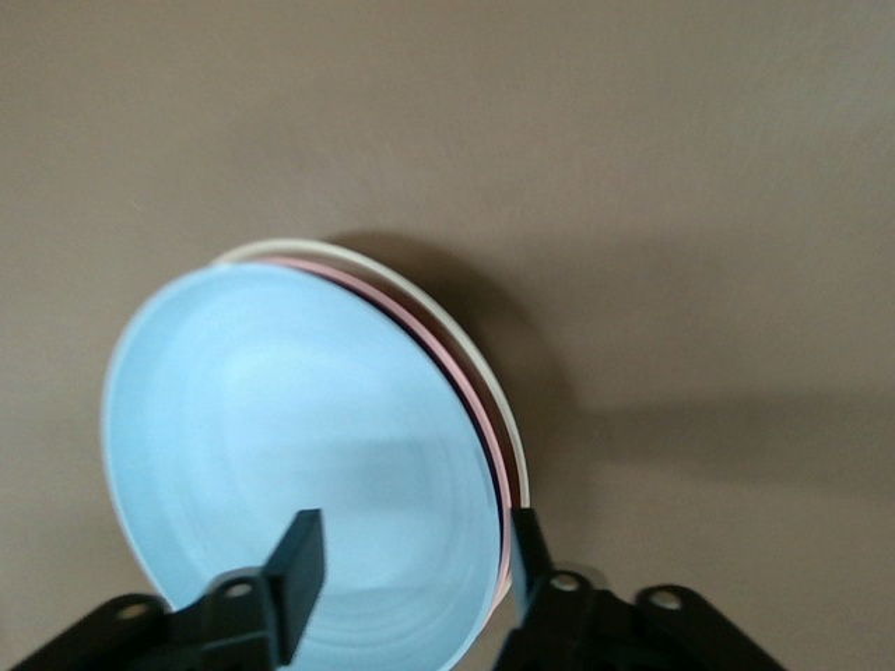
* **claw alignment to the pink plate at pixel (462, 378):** Right by 1.5 centimetres / up by 4.4 centimetres.
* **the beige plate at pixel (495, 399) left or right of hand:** Right.
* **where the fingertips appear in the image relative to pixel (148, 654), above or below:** Above.
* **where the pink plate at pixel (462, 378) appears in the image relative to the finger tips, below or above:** Above.
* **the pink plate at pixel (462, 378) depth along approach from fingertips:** 2.2 centimetres.
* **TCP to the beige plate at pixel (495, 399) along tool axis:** 3.2 centimetres.
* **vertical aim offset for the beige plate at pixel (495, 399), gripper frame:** Up by 3.4 centimetres.
